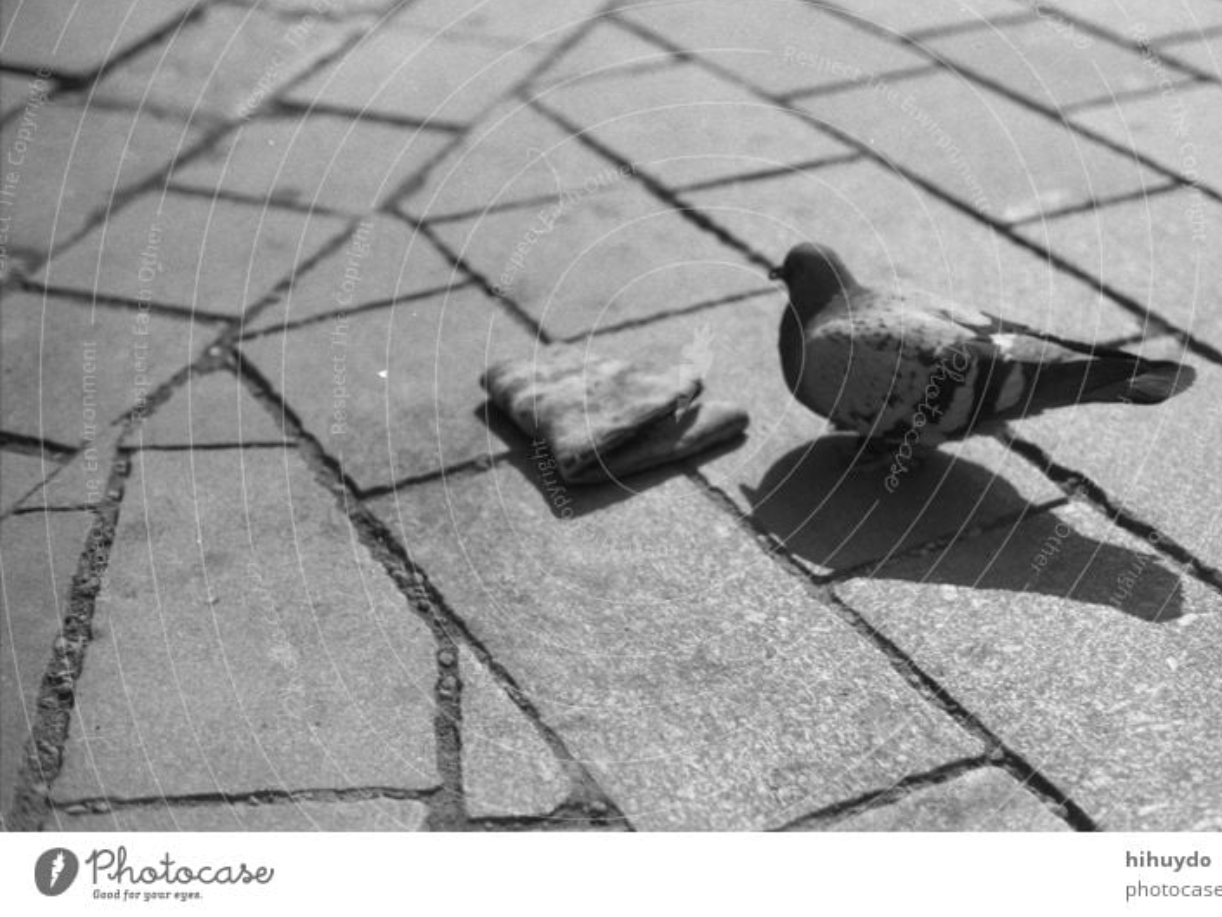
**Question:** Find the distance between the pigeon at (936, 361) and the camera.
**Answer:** approx. 1.63 metres

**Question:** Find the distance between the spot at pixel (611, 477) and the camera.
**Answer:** approx. 1.73 metres

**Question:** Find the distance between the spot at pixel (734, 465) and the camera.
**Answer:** approx. 1.75 metres

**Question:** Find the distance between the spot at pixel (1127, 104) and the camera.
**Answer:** approx. 2.23 metres

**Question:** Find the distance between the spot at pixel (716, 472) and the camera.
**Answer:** approx. 1.74 metres

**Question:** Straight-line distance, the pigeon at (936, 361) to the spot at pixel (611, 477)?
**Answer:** approx. 0.26 metres

